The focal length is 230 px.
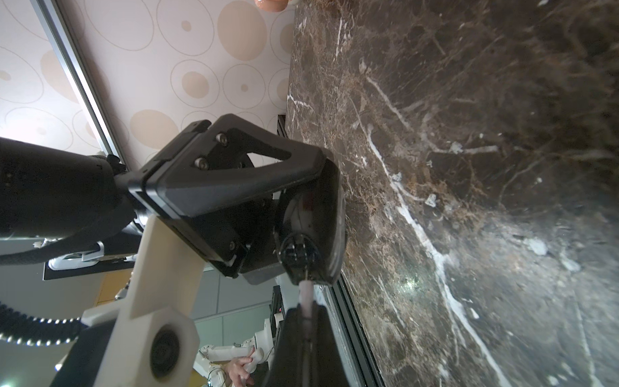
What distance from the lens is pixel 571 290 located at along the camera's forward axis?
0.102 m

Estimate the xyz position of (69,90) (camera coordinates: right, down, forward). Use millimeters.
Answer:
(-503, -201, 465)

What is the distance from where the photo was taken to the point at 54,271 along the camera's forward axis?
322 mm

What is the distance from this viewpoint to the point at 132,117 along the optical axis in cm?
53.5

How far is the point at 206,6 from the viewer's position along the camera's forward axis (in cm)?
44.8

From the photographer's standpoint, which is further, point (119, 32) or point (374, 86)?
point (119, 32)

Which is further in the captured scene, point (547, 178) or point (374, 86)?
point (374, 86)

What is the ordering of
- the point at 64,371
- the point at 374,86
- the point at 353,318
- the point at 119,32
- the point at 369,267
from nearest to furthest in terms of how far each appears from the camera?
the point at 64,371 < the point at 374,86 < the point at 369,267 < the point at 353,318 < the point at 119,32

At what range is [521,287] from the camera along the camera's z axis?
120 mm

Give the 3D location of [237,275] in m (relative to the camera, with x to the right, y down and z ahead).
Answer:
(-0.057, 0.060, 0.178)

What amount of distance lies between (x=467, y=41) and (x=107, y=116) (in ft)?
2.248

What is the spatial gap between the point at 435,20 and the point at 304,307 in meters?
0.186

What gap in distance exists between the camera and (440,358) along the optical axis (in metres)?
0.174

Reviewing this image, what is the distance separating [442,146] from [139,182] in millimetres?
188

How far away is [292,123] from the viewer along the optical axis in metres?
0.513

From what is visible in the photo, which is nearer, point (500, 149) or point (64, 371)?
point (64, 371)

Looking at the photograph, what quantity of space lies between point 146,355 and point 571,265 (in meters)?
0.186

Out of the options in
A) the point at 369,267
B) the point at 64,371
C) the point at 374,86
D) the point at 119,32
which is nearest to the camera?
the point at 64,371

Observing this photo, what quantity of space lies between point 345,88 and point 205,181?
0.219 metres

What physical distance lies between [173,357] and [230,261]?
63mm

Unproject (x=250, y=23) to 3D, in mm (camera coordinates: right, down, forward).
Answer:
(-129, -345, 486)

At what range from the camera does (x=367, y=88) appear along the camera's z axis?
0.763ft

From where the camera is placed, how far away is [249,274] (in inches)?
6.34
